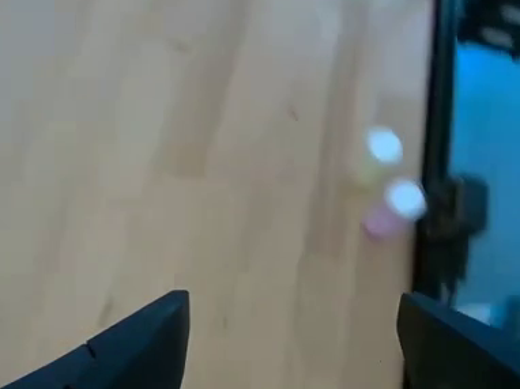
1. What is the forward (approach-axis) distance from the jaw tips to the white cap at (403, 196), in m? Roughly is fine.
It's 0.22 meters.
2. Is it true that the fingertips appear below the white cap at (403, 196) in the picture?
Yes.
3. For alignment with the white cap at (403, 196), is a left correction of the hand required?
No.
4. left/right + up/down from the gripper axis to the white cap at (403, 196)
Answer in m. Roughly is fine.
The gripper should go 0.10 meters to the right and 0.03 meters down.
